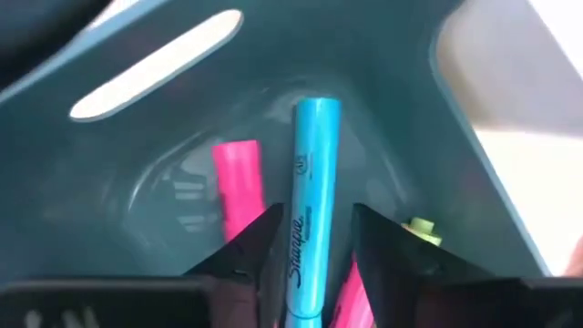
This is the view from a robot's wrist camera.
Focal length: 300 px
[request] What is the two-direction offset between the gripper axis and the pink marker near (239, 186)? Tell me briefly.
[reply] That's 1.3 in left and 0.2 in up.
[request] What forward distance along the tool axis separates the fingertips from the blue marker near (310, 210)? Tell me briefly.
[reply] Around 0.7 in forward.
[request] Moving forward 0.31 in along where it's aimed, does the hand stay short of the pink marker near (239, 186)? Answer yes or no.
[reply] Yes
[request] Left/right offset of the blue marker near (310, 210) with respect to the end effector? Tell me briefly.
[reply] Close to 0.1 in left.
